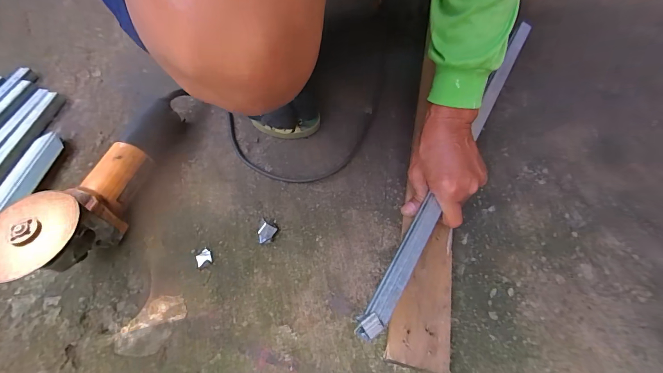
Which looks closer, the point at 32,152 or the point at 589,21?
the point at 32,152

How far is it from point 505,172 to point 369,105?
23.0 centimetres

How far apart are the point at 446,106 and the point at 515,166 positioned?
0.583ft

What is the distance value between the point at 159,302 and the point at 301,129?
297mm

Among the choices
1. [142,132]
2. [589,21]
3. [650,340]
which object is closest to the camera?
[650,340]

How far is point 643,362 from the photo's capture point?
1.045 ft

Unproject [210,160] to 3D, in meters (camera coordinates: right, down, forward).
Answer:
(-0.184, -0.040, 0.480)

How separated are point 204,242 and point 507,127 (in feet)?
1.542

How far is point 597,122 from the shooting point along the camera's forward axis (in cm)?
51.0

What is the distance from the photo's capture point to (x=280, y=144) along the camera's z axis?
49.2 cm

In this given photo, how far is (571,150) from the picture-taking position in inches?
17.89

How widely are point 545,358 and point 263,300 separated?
307 millimetres

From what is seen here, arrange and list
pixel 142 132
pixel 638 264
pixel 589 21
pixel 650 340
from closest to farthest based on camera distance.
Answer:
pixel 650 340, pixel 638 264, pixel 142 132, pixel 589 21

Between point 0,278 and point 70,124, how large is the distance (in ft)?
1.092

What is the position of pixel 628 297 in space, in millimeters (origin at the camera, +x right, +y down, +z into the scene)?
(330, 124, 351)

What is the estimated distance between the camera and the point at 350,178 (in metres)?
0.453

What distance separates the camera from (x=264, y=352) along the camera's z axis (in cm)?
34.3

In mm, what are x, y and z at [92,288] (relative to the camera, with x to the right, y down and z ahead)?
(-293, 125, 386)

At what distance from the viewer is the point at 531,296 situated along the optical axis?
35.9 centimetres

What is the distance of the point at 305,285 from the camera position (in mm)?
377

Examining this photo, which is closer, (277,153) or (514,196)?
(514,196)

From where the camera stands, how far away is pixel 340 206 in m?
0.430
